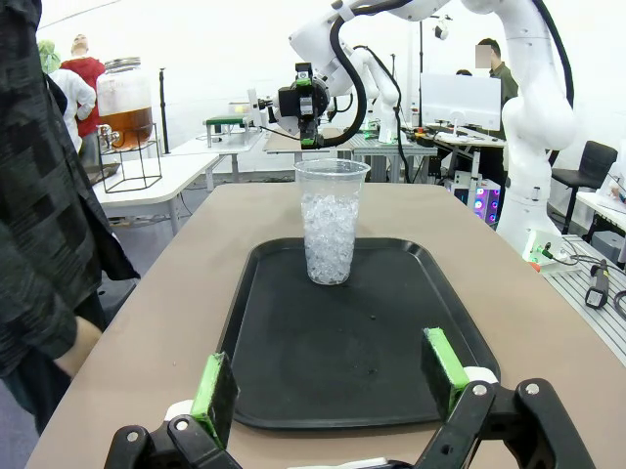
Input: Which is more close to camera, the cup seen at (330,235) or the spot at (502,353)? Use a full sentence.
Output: Of the cup seen at (330,235) and the spot at (502,353), nearest the camera position is the spot at (502,353).
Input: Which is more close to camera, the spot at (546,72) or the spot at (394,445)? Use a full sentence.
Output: Of the spot at (546,72) and the spot at (394,445), nearest the camera position is the spot at (394,445).
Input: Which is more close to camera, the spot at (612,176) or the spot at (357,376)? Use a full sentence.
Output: Of the spot at (612,176) and the spot at (357,376), nearest the camera position is the spot at (357,376).
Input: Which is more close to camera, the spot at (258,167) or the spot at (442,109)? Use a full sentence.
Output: Of the spot at (258,167) and the spot at (442,109), nearest the camera position is the spot at (442,109).
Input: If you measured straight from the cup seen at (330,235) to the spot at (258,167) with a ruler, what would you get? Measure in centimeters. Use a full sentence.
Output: Taking depth into account, the cup seen at (330,235) and the spot at (258,167) are 346.7cm apart.
